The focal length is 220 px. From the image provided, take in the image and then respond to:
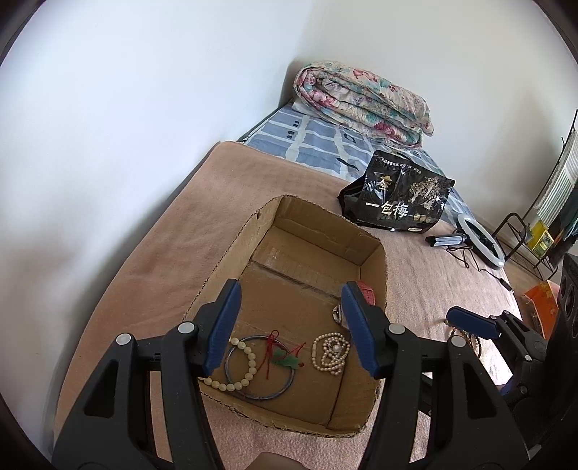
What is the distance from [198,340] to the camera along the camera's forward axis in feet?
0.232

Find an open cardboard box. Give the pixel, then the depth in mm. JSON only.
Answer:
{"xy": [376, 260], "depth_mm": 293}

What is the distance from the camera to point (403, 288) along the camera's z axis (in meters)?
0.328

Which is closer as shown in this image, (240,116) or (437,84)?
(240,116)

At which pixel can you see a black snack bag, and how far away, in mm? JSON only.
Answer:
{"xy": [397, 203], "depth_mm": 397}

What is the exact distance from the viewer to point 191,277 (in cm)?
24.5

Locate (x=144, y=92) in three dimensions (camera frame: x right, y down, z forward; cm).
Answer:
(-16.9, -15.7, 18.1)

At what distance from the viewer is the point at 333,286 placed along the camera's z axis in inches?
11.48

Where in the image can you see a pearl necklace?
[331,353]

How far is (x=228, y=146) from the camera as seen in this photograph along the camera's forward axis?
457 millimetres

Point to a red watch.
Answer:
[367, 293]

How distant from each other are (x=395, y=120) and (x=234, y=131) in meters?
0.806

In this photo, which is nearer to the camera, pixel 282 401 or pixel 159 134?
pixel 282 401

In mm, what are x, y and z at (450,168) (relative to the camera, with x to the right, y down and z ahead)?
(1312, -486, 1427)

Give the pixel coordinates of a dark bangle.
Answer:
[292, 377]

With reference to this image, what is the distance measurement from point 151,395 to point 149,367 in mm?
155

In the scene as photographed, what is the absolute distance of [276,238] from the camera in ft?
1.055

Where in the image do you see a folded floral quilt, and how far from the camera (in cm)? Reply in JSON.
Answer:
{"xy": [361, 101], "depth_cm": 90.0}

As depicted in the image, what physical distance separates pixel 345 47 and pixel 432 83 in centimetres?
65.9

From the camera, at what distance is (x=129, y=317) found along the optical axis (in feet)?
0.593

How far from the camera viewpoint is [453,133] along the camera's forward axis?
124.7 cm

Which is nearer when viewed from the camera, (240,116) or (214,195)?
(214,195)

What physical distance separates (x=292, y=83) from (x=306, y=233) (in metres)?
1.085
